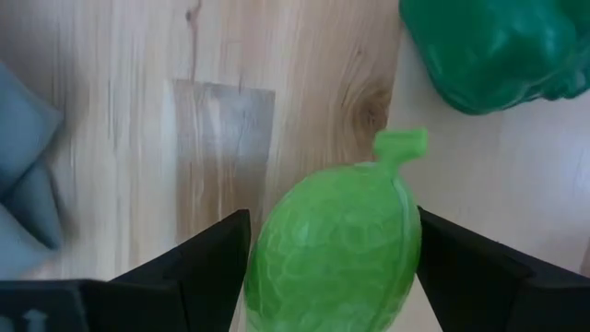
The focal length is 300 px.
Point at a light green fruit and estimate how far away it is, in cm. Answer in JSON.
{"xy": [336, 252], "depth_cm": 8.0}
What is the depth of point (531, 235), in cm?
11.9
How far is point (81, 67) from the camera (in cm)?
11.5
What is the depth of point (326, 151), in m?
0.117
